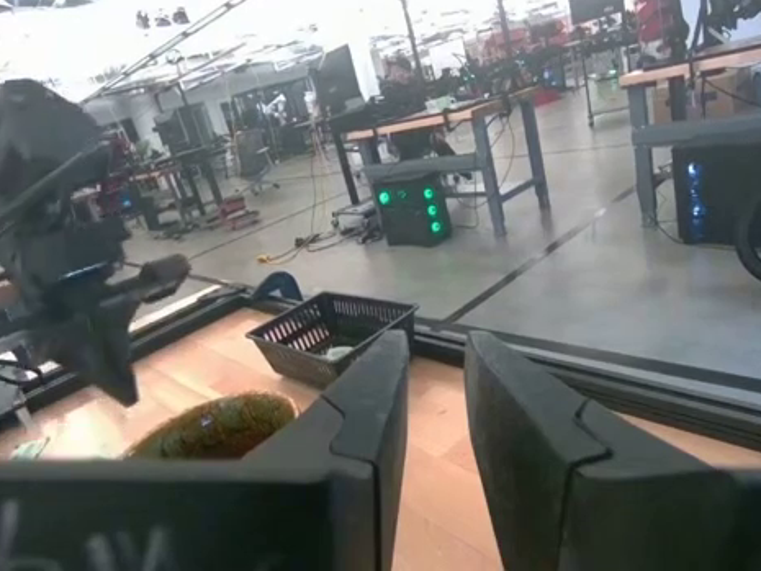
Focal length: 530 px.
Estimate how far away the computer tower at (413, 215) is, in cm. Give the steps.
True size: about 51.6 cm
Opposite edges: (404, 177), (421, 245)
Apparent size = sqrt((421 - 404)^2 + (245 - 177)^2) = 70 px
Depth = focal length * true size / apparent size = 530 * 51.6 / 70 = 390.7 cm
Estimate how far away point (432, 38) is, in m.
3.86
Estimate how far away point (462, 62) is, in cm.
373.6
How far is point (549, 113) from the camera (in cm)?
411.6
